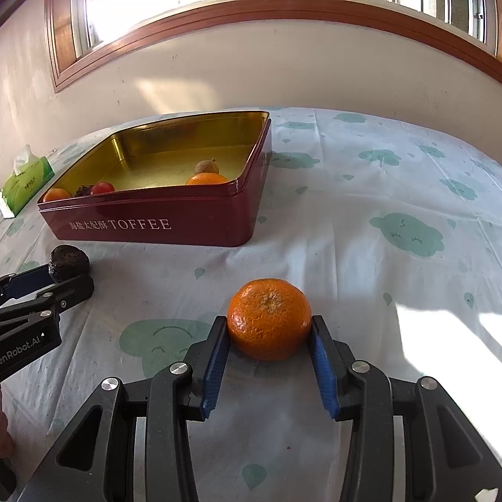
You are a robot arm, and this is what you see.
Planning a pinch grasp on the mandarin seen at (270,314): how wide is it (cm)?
3.8 centimetres

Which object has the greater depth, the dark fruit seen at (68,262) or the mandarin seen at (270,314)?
The dark fruit

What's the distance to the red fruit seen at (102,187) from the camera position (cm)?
19.7 centimetres

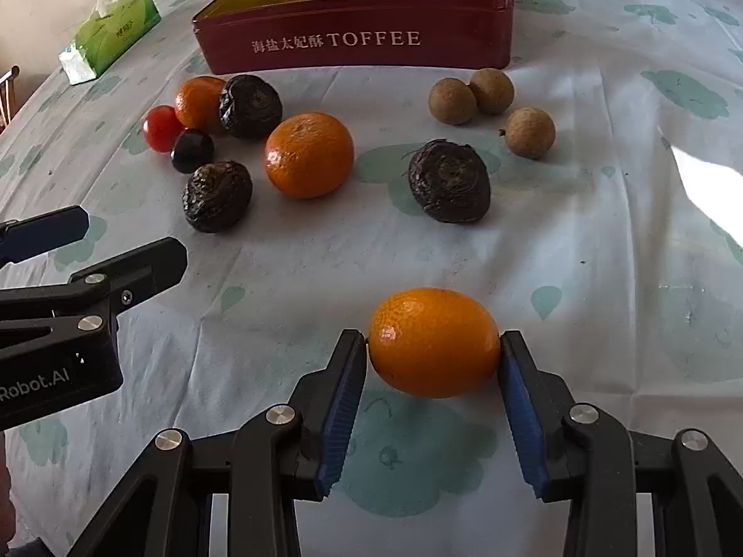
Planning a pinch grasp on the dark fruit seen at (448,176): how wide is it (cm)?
3.2 centimetres

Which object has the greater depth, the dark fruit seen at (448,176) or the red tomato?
The red tomato

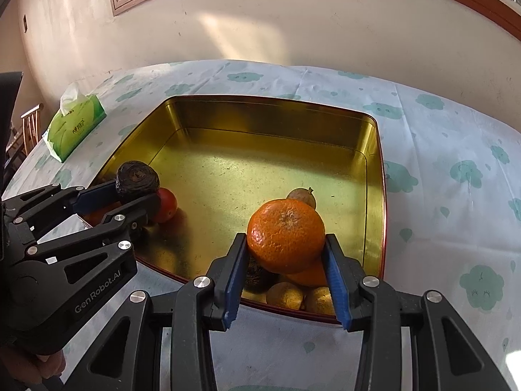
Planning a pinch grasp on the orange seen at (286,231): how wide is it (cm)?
3.8 centimetres

